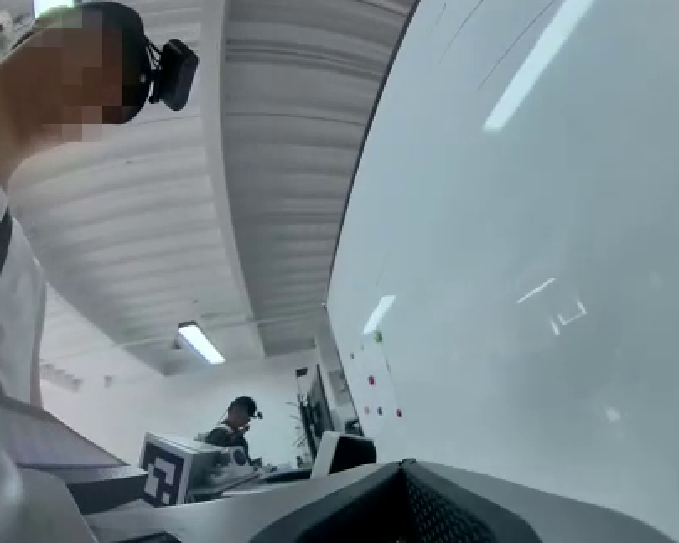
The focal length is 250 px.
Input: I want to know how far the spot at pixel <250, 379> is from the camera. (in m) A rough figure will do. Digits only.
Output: 3.61
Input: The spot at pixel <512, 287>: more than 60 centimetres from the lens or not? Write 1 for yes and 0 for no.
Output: 0
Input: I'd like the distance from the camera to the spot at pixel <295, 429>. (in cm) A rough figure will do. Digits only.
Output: 314
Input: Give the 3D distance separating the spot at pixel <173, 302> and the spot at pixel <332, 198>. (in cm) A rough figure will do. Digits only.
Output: 206
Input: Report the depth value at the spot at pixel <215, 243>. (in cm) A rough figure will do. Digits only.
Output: 236
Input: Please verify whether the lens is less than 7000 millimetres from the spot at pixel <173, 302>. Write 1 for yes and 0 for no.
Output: 1
